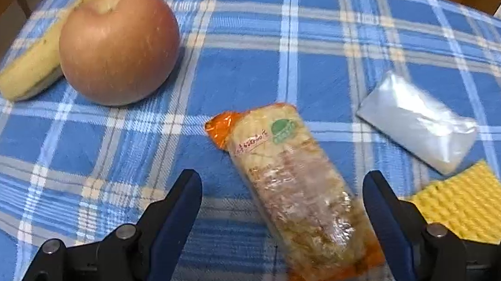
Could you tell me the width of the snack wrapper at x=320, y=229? Looks like 4.0 cm.
